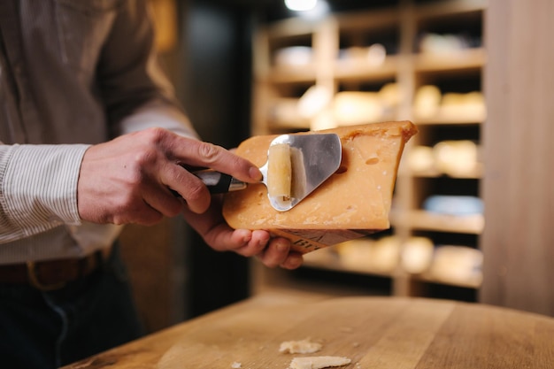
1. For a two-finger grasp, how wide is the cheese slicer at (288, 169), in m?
Approx. 0.063 m
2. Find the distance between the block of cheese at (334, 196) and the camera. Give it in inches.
Approx. 26.8 in
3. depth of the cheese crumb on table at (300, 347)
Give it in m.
Approx. 0.714 m
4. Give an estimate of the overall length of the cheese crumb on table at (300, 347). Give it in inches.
Approx. 1.6 in
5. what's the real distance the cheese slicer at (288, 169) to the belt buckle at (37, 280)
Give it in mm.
Approx. 303 mm
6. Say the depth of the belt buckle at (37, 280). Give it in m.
Approx. 0.786 m
